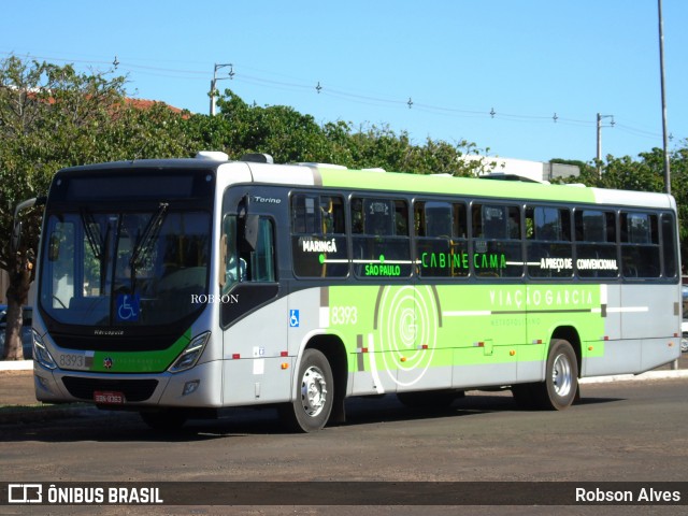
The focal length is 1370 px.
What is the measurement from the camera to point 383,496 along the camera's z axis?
1085 cm

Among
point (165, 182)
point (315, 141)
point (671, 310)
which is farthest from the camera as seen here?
point (315, 141)

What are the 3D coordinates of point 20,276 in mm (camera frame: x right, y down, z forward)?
(-7270, 423, 30844)

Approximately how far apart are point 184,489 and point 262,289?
16.6ft

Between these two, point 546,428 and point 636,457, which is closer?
point 636,457

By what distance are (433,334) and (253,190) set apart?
3953 millimetres

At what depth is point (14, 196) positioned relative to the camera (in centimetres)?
2862

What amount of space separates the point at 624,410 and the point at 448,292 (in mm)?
3574

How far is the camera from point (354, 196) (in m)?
17.5

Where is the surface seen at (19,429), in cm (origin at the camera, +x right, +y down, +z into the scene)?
(-405, 214, 1712)

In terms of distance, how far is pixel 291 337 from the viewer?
53.3 ft

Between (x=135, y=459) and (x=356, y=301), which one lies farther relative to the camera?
(x=356, y=301)

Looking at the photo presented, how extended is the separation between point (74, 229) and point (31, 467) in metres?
4.20

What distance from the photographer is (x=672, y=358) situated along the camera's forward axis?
2344cm

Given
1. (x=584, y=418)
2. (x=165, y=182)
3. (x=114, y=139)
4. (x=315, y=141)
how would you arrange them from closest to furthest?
(x=165, y=182) → (x=584, y=418) → (x=114, y=139) → (x=315, y=141)

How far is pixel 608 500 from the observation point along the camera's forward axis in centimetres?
1077

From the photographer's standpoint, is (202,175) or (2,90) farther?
(2,90)

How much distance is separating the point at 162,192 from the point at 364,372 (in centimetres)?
363

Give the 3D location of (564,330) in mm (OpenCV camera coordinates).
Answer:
(3461, 1137, 21469)

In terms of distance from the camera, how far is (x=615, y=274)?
73.1 ft

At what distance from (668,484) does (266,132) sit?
3595 cm

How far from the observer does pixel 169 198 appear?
15.6 metres

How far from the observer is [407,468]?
1267 centimetres
